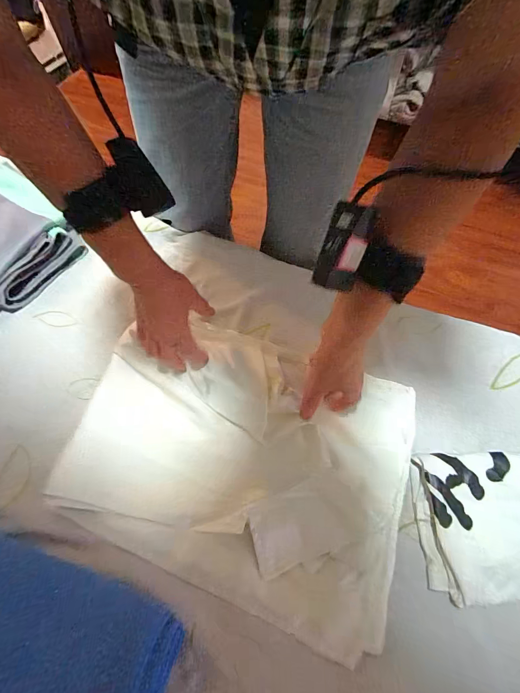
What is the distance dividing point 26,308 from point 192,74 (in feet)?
1.308

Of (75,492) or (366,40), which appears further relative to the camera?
(75,492)

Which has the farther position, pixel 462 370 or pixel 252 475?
pixel 462 370

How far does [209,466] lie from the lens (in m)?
0.389

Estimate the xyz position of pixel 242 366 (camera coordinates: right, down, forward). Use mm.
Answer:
(-23, 26, 427)

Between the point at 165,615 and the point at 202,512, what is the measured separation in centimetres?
9.4

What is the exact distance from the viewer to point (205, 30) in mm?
176

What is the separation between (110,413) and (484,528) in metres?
0.434

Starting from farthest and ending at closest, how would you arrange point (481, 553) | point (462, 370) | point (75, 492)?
point (462, 370) → point (75, 492) → point (481, 553)

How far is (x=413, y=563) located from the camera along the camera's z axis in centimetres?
33.6

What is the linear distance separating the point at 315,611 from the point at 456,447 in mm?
226

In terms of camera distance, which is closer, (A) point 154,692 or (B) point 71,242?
(A) point 154,692

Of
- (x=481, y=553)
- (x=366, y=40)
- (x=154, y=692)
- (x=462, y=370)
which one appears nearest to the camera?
(x=366, y=40)

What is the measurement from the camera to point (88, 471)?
0.386 m

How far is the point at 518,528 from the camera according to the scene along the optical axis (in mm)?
328

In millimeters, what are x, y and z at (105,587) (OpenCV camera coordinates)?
(-158, 247, 339)

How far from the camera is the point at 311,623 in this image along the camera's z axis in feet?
1.018

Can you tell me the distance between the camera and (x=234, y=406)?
0.398 m

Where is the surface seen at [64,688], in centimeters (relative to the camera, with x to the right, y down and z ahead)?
(-17.4, 30.5, 29.5)

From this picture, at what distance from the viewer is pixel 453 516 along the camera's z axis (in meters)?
0.334

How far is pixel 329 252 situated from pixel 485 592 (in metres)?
0.348

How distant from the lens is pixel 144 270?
0.348 meters

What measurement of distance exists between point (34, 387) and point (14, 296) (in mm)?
149
